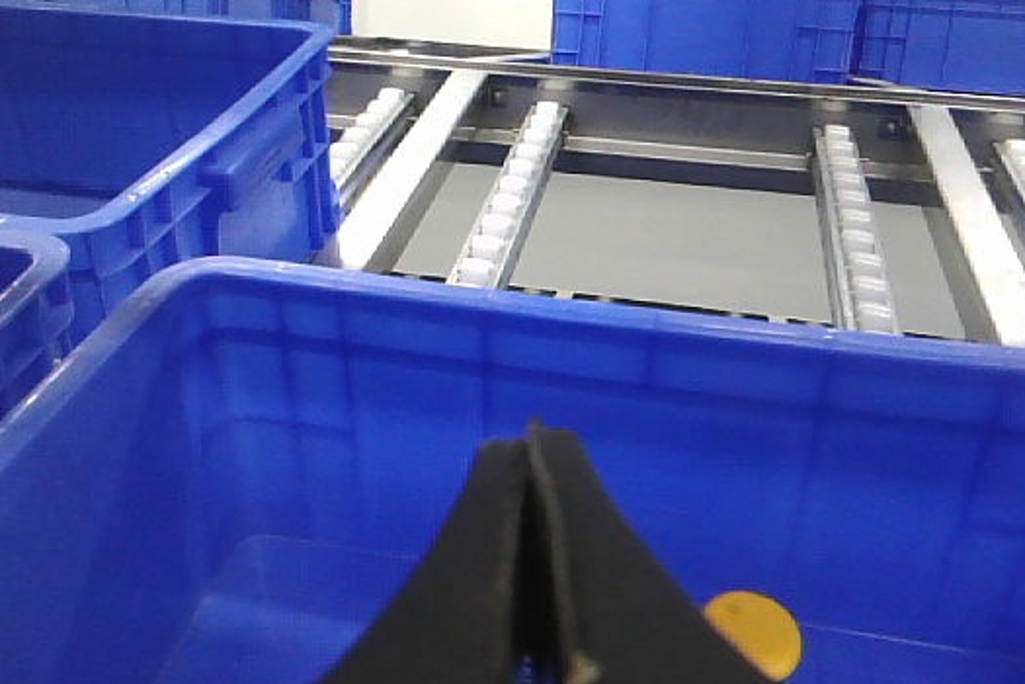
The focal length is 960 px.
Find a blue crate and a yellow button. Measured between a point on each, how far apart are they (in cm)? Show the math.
Blue crate: at (713, 18), depth ≈ 139.0 cm
Yellow button: at (746, 618), depth ≈ 36.4 cm
Offset in the image plane ≈ 51.1 cm
Depth offset = 139.0 - 36.4 = 102.6 cm
Distance = √(offset in the image plane² + depth offset²) = √(51.1² + 102.6²) = 114.6 cm
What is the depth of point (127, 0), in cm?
151.7
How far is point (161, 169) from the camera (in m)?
0.510
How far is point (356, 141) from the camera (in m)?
0.955
